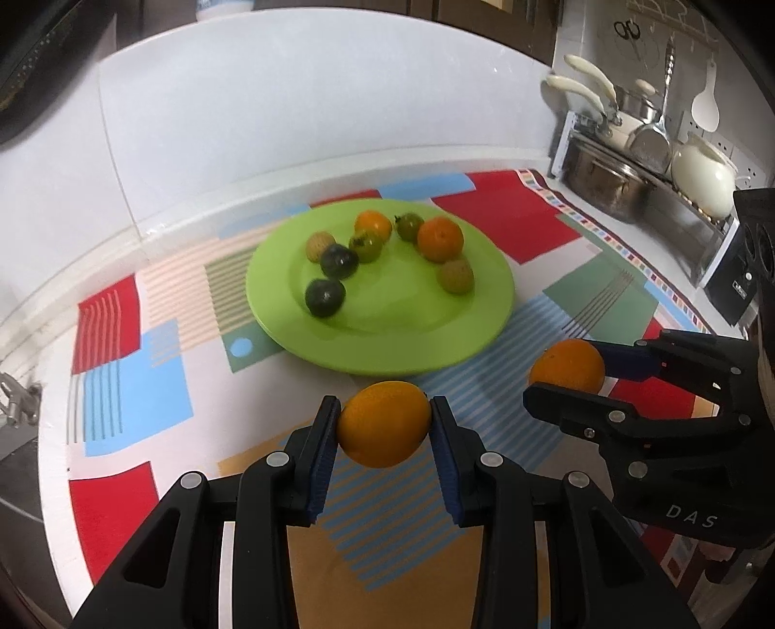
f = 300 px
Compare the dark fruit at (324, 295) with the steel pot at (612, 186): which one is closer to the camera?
the dark fruit
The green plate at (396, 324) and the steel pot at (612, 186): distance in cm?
around 52.5 cm
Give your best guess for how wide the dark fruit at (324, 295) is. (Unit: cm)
around 2.7 cm
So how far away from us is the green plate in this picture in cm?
around 21.2 cm
